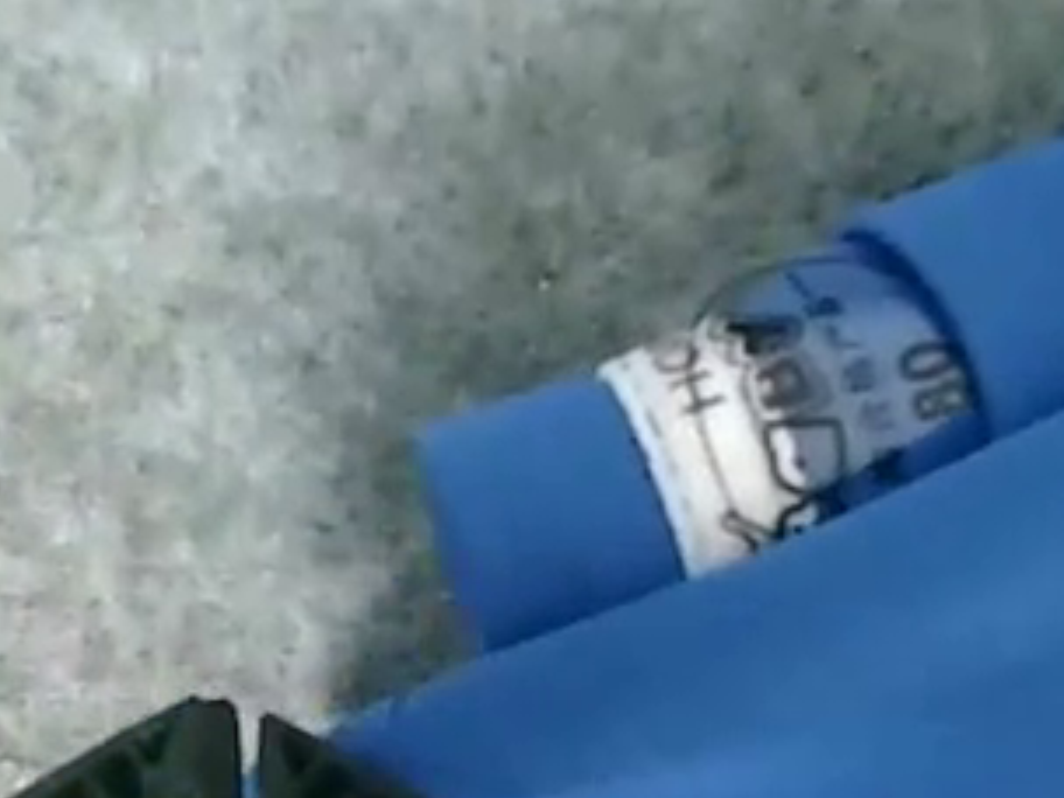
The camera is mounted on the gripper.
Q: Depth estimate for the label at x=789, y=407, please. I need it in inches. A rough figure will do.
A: 5
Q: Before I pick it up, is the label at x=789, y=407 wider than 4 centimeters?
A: No
